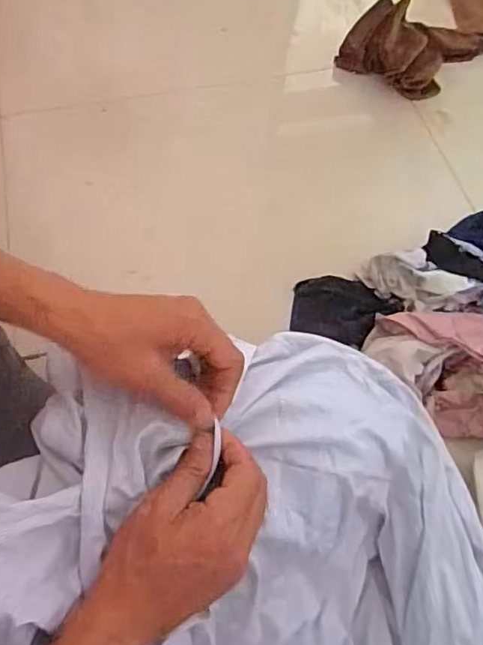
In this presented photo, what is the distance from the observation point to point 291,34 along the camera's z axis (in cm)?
83.8

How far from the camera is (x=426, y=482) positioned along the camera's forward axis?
0.515 m

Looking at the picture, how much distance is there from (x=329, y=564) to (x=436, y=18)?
32.69 inches

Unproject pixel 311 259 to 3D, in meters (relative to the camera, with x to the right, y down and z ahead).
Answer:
(0.100, -0.098, 0.812)

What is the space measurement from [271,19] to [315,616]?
2.698 feet

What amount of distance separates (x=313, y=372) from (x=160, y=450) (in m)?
0.153

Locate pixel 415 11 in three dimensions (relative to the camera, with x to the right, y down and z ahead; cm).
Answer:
(28.8, -52.0, 87.1)

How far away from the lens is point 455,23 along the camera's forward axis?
0.861 meters

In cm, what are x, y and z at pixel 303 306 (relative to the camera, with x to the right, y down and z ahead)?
(6.9, -2.3, 64.3)

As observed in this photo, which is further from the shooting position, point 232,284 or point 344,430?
point 232,284

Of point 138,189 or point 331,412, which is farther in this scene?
point 138,189

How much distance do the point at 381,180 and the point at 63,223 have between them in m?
0.478

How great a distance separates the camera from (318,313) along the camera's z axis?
637 millimetres

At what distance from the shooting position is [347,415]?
46.8 cm

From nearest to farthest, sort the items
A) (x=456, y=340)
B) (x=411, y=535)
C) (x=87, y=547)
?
(x=87, y=547) → (x=411, y=535) → (x=456, y=340)

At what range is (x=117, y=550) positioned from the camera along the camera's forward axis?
0.359m

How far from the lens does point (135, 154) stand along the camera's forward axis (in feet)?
2.579

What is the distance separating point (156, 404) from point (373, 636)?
29.5cm

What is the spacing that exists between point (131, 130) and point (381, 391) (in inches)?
20.24

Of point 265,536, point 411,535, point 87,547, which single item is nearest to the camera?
point 87,547

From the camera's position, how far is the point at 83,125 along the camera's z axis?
76.4 cm

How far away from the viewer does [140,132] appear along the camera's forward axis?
77.7 centimetres

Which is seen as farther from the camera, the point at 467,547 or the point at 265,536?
the point at 467,547
